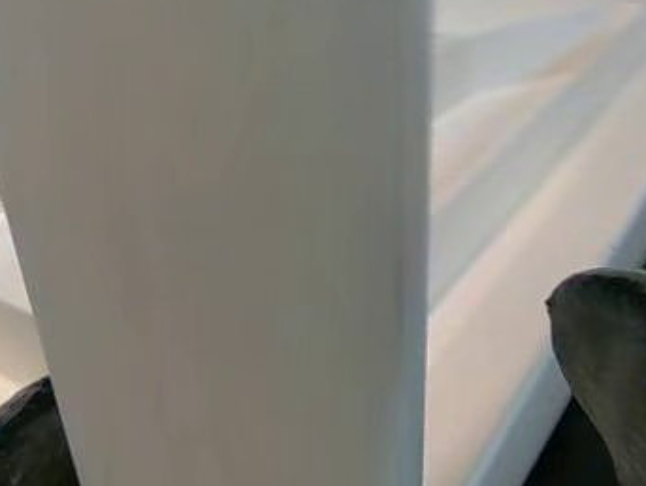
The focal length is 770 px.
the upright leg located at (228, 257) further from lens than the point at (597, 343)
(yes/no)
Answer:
No
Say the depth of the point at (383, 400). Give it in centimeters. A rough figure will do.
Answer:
6 centimeters
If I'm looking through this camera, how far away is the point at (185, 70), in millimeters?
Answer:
55 millimeters
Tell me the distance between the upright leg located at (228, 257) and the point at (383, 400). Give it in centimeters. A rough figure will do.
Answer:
2 centimeters
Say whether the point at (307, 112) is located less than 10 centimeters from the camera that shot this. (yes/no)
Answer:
Yes
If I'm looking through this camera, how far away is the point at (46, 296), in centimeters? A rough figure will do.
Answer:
6 centimeters
